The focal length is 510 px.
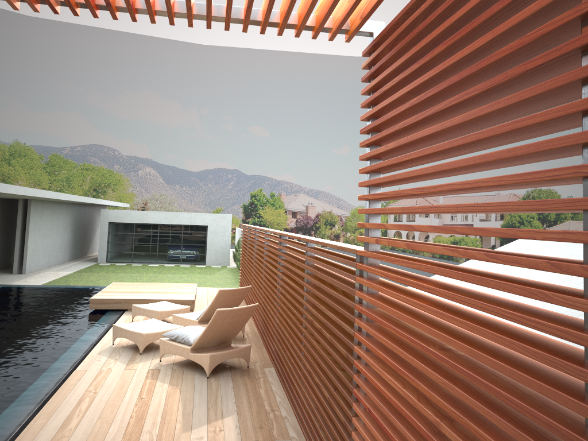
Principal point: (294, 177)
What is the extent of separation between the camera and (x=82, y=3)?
2.94m

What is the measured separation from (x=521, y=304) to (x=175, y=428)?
3896mm

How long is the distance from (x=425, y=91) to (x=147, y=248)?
26.1 metres

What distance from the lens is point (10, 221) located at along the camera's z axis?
72.5 ft

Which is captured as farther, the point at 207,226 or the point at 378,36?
the point at 207,226

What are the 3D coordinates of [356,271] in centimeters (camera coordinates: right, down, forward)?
(41, 61, 331)

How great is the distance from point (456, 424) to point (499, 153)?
1.09m

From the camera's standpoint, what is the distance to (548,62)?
4.83ft

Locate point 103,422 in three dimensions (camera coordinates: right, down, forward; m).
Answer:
(-1.75, 2.24, 4.64)

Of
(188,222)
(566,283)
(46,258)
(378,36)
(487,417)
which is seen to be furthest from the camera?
(188,222)

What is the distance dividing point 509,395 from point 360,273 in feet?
5.64

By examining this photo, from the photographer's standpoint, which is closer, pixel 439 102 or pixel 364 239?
pixel 439 102

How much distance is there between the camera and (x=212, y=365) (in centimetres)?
605

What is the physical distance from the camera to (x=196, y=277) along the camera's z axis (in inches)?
846

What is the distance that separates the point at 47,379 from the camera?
5785 millimetres

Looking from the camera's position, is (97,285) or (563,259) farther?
(97,285)

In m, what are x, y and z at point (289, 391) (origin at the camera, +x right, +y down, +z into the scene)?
(-0.05, 2.25, 5.33)

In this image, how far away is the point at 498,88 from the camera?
1.77 metres

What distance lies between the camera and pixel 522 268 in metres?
12.9

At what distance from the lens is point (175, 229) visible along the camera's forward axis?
27.2 metres

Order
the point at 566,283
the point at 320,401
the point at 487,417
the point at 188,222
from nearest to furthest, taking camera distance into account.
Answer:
the point at 487,417, the point at 320,401, the point at 566,283, the point at 188,222

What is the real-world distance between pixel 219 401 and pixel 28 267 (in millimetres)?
18194

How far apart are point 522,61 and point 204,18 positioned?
199 cm
